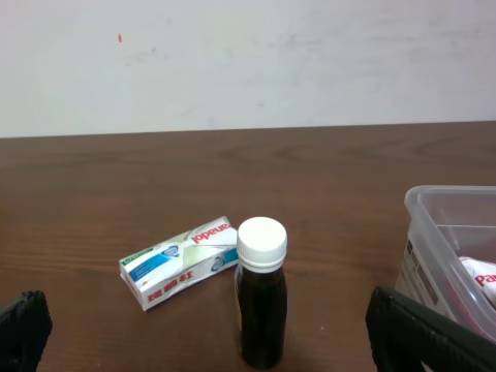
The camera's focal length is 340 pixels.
Suppose the left side of the image were blacked out. Would the white toothpaste box at (168, 267) be hidden?
Yes.

If I poke the container at (469, 218) on its right side, will it slide toward the centre of the photo?
Yes.

